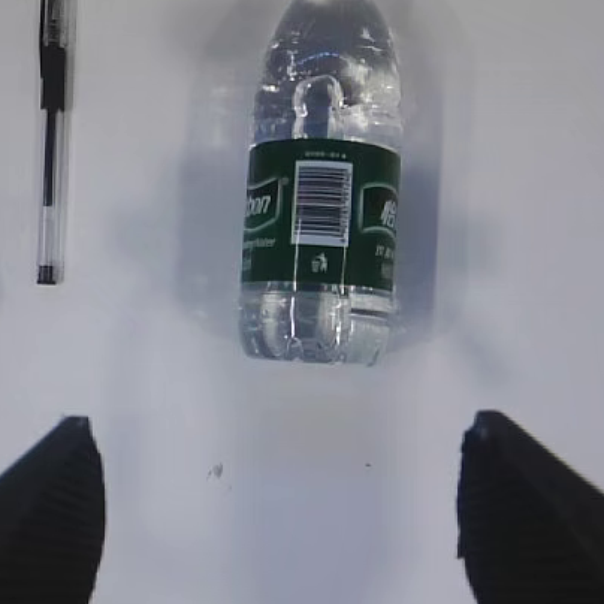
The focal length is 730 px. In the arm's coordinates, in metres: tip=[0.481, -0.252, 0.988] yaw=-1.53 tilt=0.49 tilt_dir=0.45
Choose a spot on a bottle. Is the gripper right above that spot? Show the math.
Bottle: at (317, 302)
Spot straight below the gripper: (351, 356)
Offset right in the image ≈ -0.011 m
Offset up in the image ≈ 0.019 m
Image right, in the arm's axes = (cos(yaw), sin(yaw)) = (cos(-1.53), sin(-1.53)) = (0.041, -0.999)
Image up, in the arm's axes = (-sin(yaw), cos(yaw)) = (0.999, 0.041)
Move = offset right · image right + offset up · image up = -0.011 · (0.041, -0.999) + 0.019 · (0.999, 0.041) = (0.019, 0.012) m
Target = tip + move = (0.481, -0.252) + (0.019, 0.012) = (0.500, -0.240) m
Length of the move = √(0.019² + 0.012²) = 0.022 m
Lined up (within 0.02 m)? 0.022 ≥ 0.02, so no
